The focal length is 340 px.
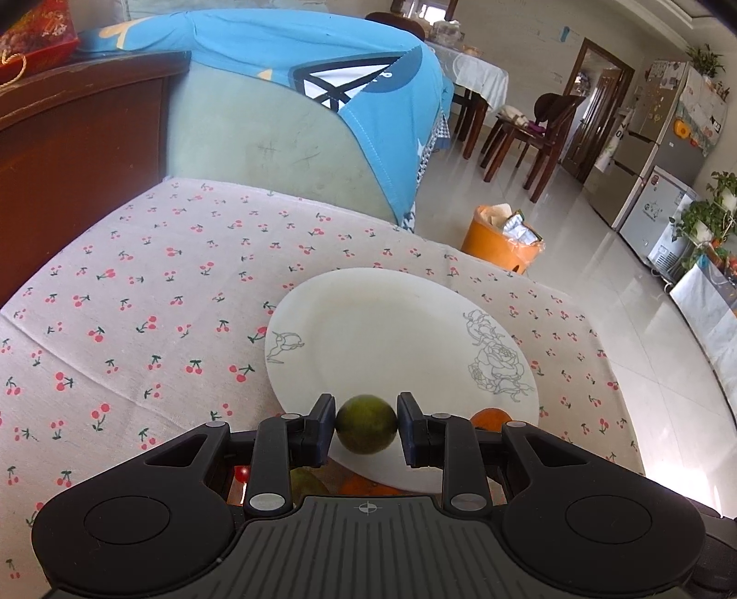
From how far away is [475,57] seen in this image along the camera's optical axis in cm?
177.1

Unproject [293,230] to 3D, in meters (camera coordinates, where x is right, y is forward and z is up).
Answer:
(-0.080, 0.348, 0.094)

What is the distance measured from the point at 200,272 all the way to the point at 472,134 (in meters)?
2.507

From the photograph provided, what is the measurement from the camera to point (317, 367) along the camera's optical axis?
0.729 feet

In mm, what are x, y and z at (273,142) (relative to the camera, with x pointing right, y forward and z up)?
(-110, 347, 203)

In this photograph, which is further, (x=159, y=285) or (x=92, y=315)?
(x=159, y=285)

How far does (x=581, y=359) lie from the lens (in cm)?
32.1

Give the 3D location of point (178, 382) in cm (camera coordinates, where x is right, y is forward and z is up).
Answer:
(-12.1, 19.2, -4.0)

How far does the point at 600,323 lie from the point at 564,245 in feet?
2.216

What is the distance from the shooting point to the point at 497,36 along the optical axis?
9.717 feet

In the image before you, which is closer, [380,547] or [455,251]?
[380,547]

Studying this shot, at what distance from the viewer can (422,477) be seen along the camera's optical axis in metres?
0.175

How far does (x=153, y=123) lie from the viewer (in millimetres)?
304

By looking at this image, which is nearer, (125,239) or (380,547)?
(380,547)

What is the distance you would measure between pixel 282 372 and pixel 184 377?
66 mm

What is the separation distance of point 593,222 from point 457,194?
5.475 ft

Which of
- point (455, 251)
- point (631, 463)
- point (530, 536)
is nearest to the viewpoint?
point (530, 536)

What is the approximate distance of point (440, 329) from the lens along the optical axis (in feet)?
0.947

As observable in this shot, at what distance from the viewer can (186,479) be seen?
6.2 centimetres

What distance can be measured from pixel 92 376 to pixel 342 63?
13.83 inches

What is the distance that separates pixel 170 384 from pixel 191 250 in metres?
0.147

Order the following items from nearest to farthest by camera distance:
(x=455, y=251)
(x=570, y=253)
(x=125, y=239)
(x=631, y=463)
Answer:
(x=631, y=463), (x=125, y=239), (x=455, y=251), (x=570, y=253)

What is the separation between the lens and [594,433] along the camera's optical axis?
0.818 ft
